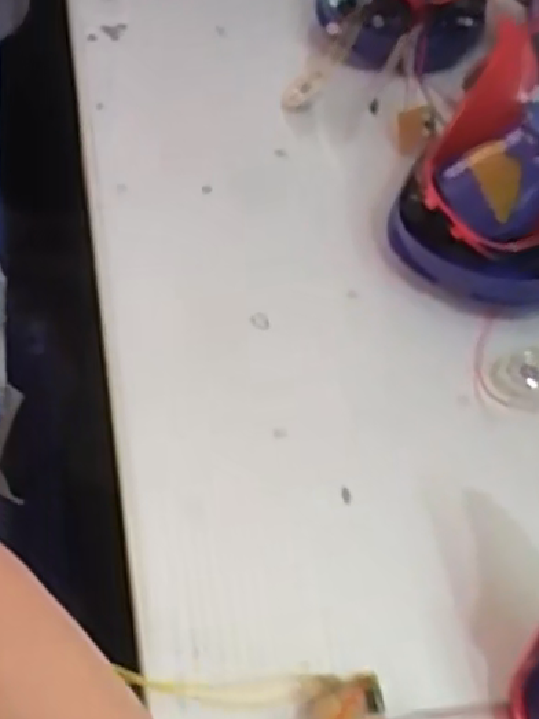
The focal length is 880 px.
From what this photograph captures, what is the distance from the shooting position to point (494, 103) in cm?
42.5

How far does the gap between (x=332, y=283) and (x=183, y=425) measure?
0.10m

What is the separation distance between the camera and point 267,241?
0.46 m

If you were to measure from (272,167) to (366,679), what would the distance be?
0.944 feet

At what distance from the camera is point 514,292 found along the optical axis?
16.83 inches

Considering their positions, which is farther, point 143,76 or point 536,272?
point 143,76

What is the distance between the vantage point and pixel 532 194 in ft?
1.38

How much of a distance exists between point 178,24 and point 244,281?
0.23 meters

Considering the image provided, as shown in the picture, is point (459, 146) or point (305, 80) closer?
point (459, 146)

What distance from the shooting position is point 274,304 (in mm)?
433

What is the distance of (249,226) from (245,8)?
21.6 centimetres

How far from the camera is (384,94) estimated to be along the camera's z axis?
0.52m

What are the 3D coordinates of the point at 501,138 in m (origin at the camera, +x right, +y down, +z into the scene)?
(0.107, -0.103, 0.428)

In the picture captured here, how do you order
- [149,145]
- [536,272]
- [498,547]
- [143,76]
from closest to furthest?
[498,547] → [536,272] → [149,145] → [143,76]

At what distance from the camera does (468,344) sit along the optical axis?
42.4cm

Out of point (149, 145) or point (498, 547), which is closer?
point (498, 547)

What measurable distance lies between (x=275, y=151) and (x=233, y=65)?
8.0 centimetres

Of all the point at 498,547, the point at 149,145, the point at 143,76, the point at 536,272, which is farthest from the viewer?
the point at 143,76

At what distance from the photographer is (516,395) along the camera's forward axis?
41.1cm

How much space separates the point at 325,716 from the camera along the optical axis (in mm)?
305

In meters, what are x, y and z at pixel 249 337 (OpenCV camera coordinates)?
(-0.010, -0.010, 0.423)

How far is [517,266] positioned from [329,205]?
104 mm

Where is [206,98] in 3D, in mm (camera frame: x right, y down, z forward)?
(-38, -154, 526)
